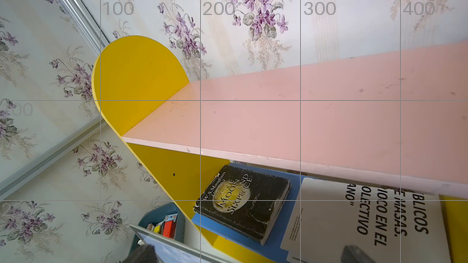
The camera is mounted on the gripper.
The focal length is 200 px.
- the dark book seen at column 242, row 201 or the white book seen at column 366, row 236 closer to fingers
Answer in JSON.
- {"answer": "white book"}
